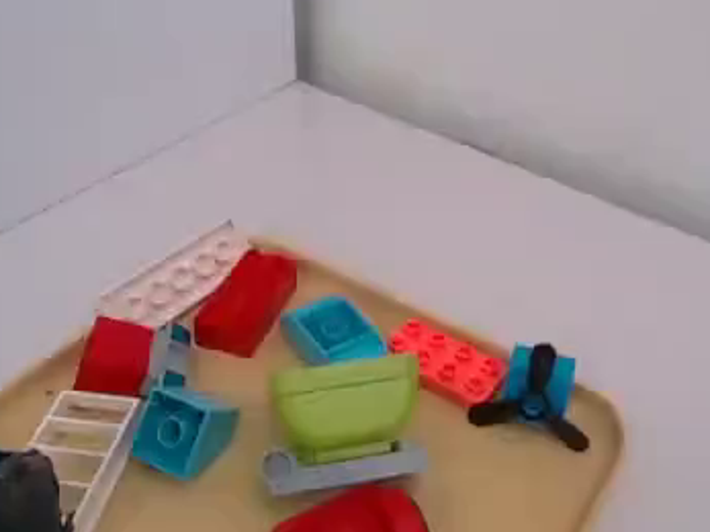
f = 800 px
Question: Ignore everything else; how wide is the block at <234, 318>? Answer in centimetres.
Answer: 3.6 cm.

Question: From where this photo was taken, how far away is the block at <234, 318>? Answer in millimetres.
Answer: 422 mm.

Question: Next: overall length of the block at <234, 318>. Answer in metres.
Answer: 0.063 m.

